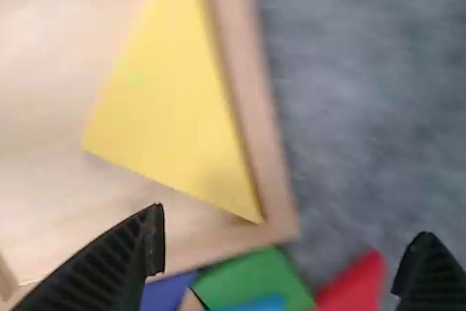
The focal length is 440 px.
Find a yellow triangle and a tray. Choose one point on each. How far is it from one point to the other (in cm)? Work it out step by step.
Yellow triangle: at (171, 103), depth ≈ 14.8 cm
Tray: at (235, 64), depth ≈ 14.1 cm
Offset in the image plane ≈ 2.4 cm
Depth offset = 14.8 - 14.1 = 0.7 cm
Distance = √(offset in the image plane² + depth offset²) = √(2.4² + 0.7²) = 2.5 cm
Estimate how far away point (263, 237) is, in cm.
16.4
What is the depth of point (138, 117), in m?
0.149
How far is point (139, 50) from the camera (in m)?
0.141
